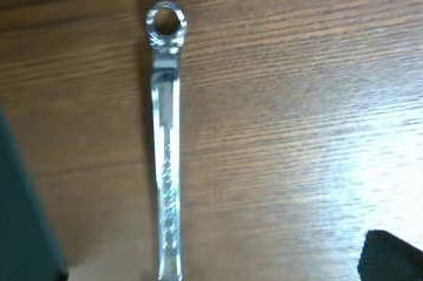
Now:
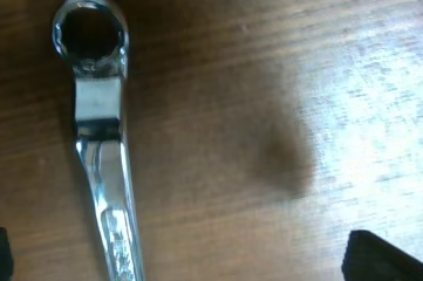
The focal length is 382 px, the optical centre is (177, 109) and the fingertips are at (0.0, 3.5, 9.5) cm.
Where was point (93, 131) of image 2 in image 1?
[160, 75]
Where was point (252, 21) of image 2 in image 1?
[252, 23]
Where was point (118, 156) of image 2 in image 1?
[173, 88]
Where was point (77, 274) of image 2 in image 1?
[133, 188]
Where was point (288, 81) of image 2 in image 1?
[273, 59]
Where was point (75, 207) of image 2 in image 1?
[140, 135]
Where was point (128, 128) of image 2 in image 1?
[178, 82]
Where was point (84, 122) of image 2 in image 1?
[158, 69]
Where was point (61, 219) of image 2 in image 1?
[130, 143]
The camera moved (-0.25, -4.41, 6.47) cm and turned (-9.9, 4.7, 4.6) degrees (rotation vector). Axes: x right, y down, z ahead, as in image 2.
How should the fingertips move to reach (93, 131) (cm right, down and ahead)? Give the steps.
In image 1: (160, 75)
Lens distortion: small
Without the rotation = (160, 75) rotated by (9.9, -4.7, -4.6) degrees = (122, 9)
Parallax in y = 9 - 131 = -122 px
Pixels from centre = 9 - 109 = -100 px
Depth = (focal length * move down - pixels from centre * move ahead) / parallax = (382 * (-4.41) - (-100) * 6.47) / (-122) = (-1684.62 - (-647)) / (-122) = -1037.62 / (-122) = 8.5 cm
Right of the camera = (x - centre x) * depth / focal length = (93 - 177) * 8.5 / 382 = -1.9 cm
Down from the camera = (y - centre y) * depth / focal length = (131 - 109) * 8.5 / 382 = 0.5 cm
From the fingertips = (right, down, depth) - fingertips = (-1.9, 0.5, 8.5) - (0.0, 3.5, 9.5) = (-1.9, -3.0, -1.0) cm
Between the fingers? no
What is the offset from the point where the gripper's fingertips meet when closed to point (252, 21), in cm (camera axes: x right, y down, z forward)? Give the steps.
In image 1: (252, 23)
Lens distortion: small
Without the rotation = (252, 23) rotated by (9.9, -4.7, -4.6) degrees = (213, -53)
Parallax in y = -53 - 21 = -74 px
Pixels from centre = -53 - 109 = -162 px
Depth = (focal length * move down - pixels from centre * move ahead) / parallax = (382 * (-4.41) - (-162) * 6.47) / (-74) = (-1684.62 - (-1048.14)) / (-74) = -636.48 / (-74) = 8.6 cm
Right of the camera = (x - centre x) * depth / focal length = (252 - 177) * 8.6 / 382 = 1.7 cm
Down from the camera = (y - centre y) * depth / focal length = (21 - 109) * 8.6 / 382 = -2.0 cm
From the fingertips = (right, down, depth) - fingertips = (1.7, -2.0, 8.6) - (0.0, 3.5, 9.5) = (1.7, -5.5, -0.9) cm
Between the fingers? no
